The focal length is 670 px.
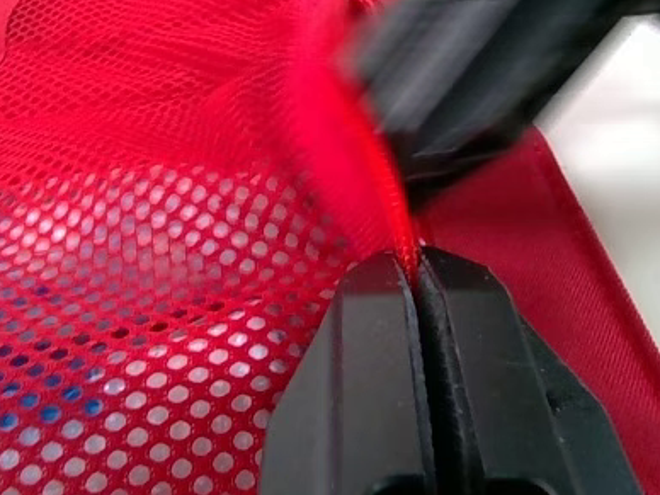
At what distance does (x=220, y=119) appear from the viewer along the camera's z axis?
5.60 inches

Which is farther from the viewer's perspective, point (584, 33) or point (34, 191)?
point (34, 191)

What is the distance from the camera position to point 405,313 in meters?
0.074

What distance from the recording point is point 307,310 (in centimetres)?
10.5

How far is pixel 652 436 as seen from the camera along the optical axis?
0.104 m

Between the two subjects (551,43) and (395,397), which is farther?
(551,43)

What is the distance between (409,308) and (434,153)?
0.044 metres

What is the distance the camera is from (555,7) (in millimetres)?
99

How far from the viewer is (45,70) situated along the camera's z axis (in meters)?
0.170

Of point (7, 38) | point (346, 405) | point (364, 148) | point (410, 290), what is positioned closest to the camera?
point (346, 405)

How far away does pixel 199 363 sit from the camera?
10.3cm

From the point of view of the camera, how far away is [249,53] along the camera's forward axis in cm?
16.0

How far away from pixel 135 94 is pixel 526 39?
0.316 feet

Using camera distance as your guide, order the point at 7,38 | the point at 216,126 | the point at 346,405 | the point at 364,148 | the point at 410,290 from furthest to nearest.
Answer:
the point at 7,38
the point at 216,126
the point at 364,148
the point at 410,290
the point at 346,405

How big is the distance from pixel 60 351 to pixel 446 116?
0.072 m

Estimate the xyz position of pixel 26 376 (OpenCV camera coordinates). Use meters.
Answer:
(-0.047, 0.020, 0.105)

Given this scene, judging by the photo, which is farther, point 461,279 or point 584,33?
point 584,33

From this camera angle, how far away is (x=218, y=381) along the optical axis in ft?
0.331

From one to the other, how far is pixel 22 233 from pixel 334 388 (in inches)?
3.38

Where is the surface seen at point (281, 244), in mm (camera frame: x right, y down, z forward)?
(-8, -1, 115)

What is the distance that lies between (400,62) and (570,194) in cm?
5.2

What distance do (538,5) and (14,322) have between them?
0.322 feet

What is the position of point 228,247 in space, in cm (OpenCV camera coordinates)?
(-1.7, 0.0, 11.6)
